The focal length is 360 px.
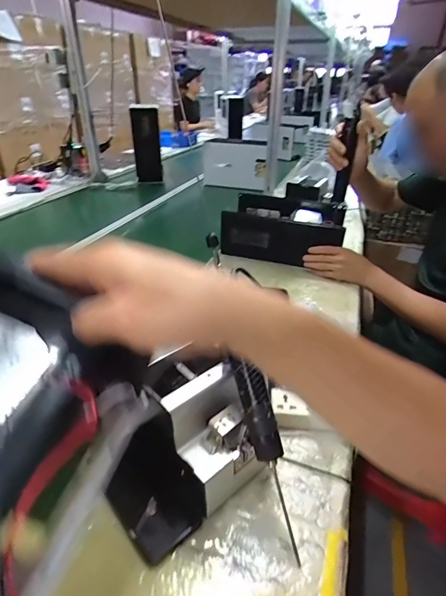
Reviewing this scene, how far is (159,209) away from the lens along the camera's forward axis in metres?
1.823

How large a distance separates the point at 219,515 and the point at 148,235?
1.621 m

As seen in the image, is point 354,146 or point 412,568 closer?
point 354,146

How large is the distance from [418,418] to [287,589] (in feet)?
0.851

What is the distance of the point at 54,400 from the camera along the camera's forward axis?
252mm

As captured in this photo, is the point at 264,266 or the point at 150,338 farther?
the point at 264,266

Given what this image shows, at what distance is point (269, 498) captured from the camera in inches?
18.19

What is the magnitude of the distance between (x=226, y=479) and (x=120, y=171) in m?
1.653

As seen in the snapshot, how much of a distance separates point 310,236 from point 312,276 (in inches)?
4.19

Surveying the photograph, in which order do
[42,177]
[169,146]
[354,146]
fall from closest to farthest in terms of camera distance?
[354,146] < [42,177] < [169,146]

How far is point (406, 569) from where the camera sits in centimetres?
101.2

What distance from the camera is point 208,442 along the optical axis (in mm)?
441

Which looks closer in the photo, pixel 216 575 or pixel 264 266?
pixel 216 575

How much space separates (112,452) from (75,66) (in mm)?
1635

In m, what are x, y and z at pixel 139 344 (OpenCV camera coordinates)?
(-0.049, 0.027, 0.209)

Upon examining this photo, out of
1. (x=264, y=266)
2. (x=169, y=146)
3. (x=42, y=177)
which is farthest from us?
(x=169, y=146)

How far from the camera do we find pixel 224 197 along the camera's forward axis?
171.5cm

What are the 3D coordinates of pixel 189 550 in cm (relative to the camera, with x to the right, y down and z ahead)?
(-3.8, 28.6, 40.9)

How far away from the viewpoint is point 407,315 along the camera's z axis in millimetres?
862

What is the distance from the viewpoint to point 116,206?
5.974ft

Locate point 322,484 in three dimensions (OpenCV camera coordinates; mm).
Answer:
(131, 247, 477)

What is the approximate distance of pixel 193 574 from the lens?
1.272 ft

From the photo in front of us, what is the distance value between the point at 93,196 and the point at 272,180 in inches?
34.82
